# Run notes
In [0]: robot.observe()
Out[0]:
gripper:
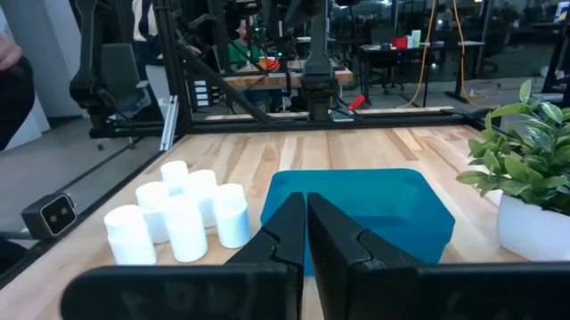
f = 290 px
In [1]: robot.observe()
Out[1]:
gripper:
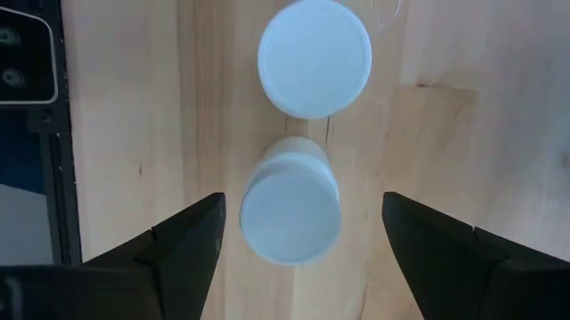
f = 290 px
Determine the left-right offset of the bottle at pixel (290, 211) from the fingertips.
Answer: 0.8 cm to the left
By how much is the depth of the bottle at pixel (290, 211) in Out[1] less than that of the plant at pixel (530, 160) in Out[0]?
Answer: 17.7 cm
